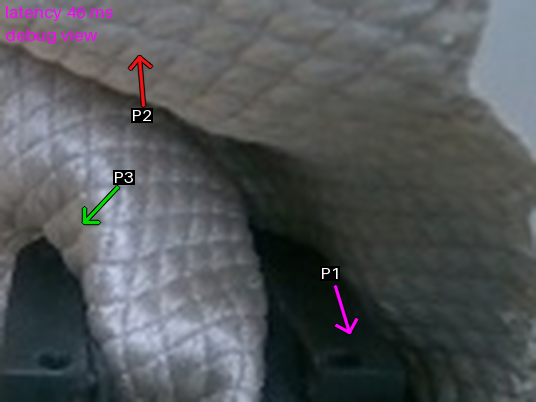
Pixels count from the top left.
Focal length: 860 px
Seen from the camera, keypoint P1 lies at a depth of 0.08 m.
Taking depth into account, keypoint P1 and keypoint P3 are 0.03 m apart.
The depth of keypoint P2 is 0.08 m.
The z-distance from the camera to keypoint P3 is 0.09 m.
